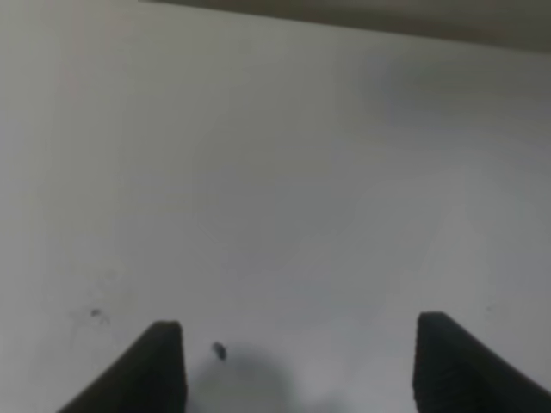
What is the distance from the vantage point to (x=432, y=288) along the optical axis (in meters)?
0.302

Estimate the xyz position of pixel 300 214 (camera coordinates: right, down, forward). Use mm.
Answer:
(13, 4, 308)

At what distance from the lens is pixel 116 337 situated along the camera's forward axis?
1.013 ft

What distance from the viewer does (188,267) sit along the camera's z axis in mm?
308

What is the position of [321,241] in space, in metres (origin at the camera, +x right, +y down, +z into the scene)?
(0.026, 0.020, 0.306)

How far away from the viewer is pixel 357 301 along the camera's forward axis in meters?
0.303

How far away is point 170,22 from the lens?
1.018 ft

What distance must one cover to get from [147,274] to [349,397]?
0.137 m

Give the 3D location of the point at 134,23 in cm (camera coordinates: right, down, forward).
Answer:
(-8.4, -10.8, 31.1)

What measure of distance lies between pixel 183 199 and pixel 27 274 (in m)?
0.103

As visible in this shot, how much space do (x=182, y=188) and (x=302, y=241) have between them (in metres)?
0.077

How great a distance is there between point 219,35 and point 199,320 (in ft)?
0.547

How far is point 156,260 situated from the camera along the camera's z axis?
1.016 feet

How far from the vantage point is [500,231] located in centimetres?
30.3

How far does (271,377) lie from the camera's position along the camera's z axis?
30.3cm

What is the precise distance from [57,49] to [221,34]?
9.7 cm

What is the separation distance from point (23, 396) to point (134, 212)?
0.412 ft

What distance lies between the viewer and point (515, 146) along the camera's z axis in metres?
0.304
